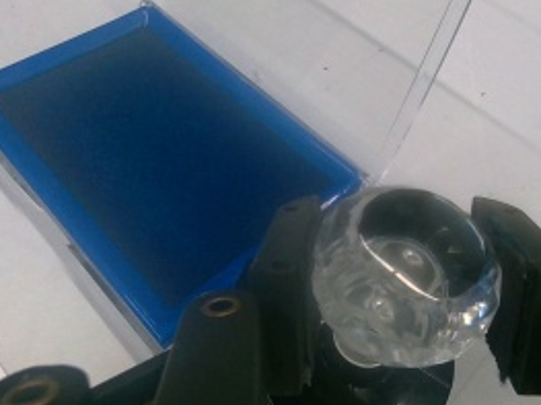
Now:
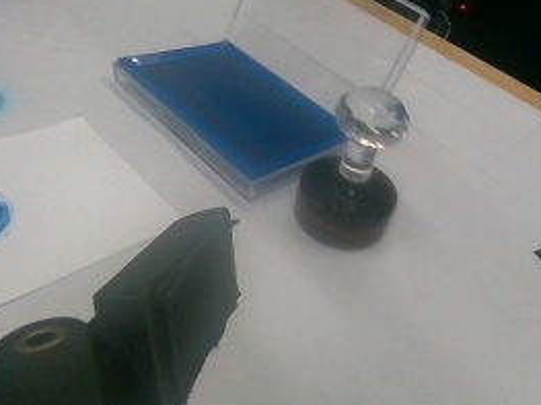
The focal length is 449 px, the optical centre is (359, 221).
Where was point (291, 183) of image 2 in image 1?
hidden
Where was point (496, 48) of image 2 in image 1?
out of view
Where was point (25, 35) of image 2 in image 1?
out of view
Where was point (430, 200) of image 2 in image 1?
hidden
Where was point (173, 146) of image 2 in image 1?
[53, 255]
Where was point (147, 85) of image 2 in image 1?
out of view
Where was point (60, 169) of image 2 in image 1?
out of view
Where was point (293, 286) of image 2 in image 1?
out of view
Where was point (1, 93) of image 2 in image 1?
out of view
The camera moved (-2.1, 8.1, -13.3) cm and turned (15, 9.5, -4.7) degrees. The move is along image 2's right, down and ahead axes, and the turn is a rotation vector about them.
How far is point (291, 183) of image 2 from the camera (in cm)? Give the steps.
Match in image 1: hidden, so can't triangulate
Depth ≈ 25.9 cm
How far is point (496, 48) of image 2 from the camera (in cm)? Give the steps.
Match in image 1: out of view, so can't triangulate
Depth ≈ 189.4 cm
